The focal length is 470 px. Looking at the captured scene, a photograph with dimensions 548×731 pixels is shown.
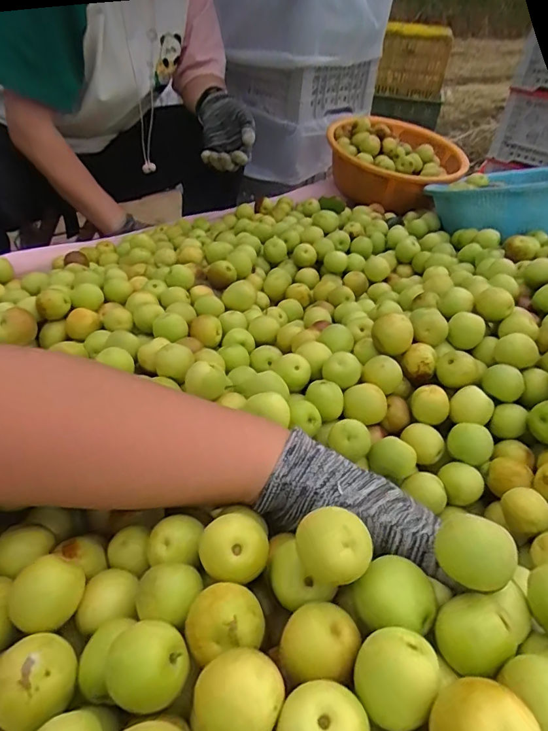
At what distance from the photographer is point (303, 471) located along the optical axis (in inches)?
9.90

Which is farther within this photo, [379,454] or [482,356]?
[482,356]

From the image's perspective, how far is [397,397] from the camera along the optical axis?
399mm

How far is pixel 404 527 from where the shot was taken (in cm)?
22.2

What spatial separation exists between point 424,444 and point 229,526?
20.3cm

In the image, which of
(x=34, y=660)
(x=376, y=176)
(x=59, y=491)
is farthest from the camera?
(x=376, y=176)

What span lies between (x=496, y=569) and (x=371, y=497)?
0.063 metres

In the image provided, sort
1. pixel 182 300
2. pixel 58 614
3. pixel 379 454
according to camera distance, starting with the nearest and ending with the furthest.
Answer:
pixel 58 614 → pixel 379 454 → pixel 182 300

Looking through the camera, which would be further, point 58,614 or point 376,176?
point 376,176

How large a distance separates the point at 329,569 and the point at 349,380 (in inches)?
8.18

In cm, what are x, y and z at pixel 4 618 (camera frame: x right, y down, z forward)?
(-12.9, 12.1, 22.6)

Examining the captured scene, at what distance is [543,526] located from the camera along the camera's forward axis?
30.7cm

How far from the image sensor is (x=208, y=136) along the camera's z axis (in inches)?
29.36

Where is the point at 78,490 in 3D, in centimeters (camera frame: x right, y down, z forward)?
(-10.2, 6.5, 24.5)

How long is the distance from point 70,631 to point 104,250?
0.581 m

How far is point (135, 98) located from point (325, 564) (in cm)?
85.5

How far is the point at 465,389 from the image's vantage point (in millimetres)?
387

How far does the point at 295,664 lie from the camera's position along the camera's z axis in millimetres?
187

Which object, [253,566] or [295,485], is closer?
[253,566]

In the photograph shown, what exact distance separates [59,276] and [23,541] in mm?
356

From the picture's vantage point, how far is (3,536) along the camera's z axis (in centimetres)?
25.8

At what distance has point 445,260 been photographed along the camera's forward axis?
608mm

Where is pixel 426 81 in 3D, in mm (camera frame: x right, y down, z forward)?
(705, -1312, 2176)
